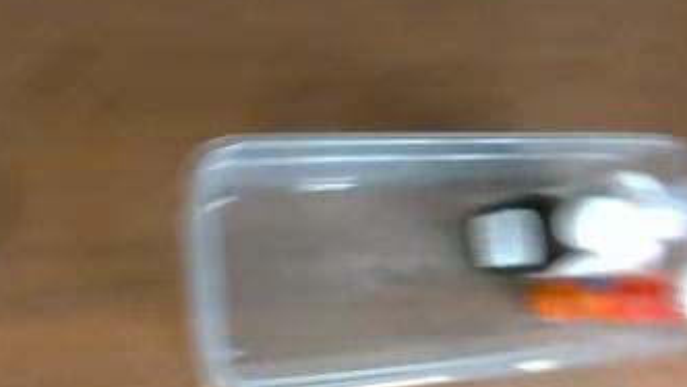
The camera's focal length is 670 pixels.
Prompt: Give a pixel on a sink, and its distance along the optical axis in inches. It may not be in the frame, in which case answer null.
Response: null

